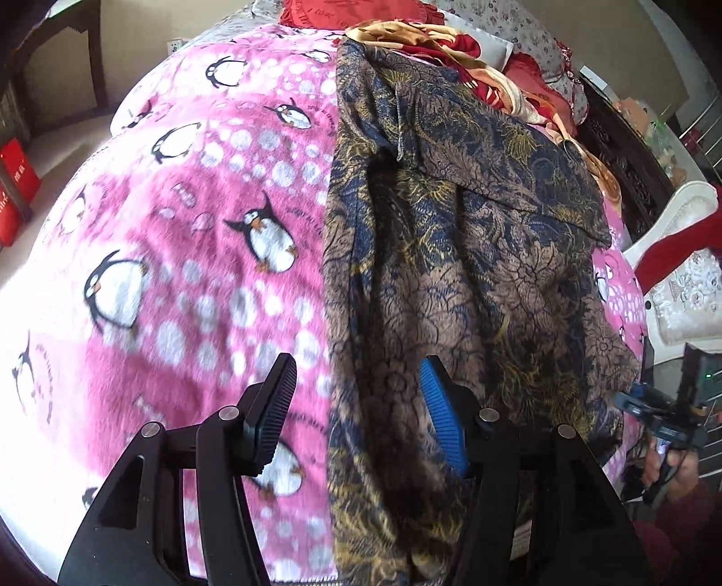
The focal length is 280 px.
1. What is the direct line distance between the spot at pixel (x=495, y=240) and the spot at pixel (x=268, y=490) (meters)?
approx. 0.278 m
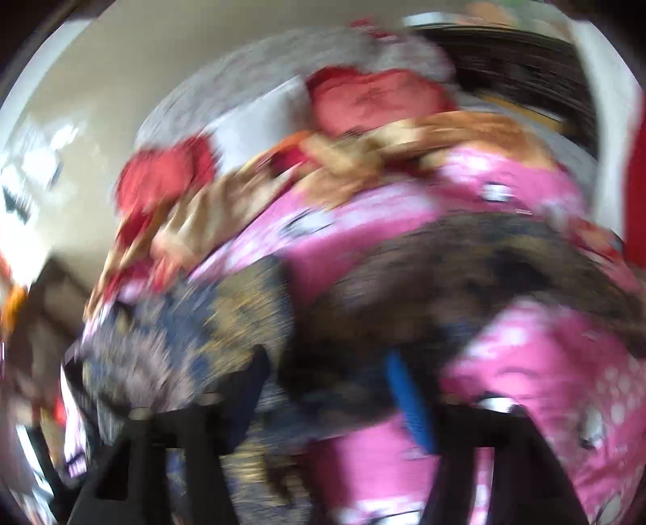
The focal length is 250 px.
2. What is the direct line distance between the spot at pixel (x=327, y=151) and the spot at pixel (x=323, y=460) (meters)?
approx. 0.310 m
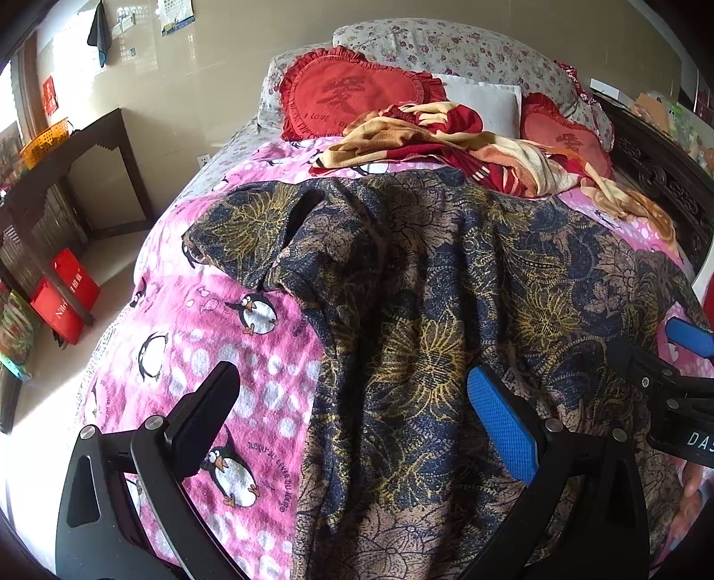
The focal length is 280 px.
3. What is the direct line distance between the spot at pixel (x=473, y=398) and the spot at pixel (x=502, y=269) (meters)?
approx. 0.170 m
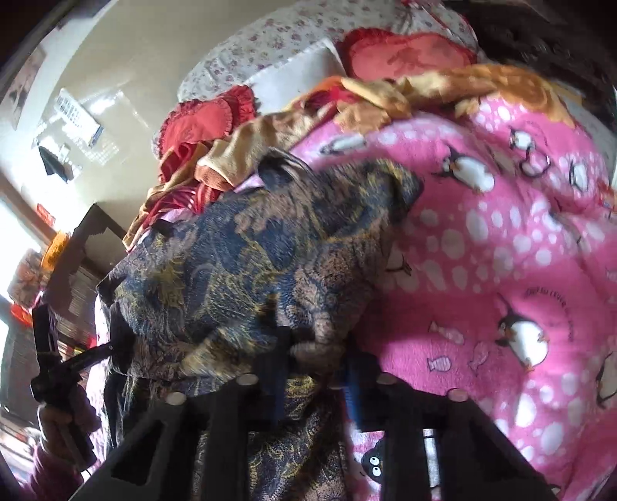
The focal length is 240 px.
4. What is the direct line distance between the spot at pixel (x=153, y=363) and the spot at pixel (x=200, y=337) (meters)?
approx. 0.102 m
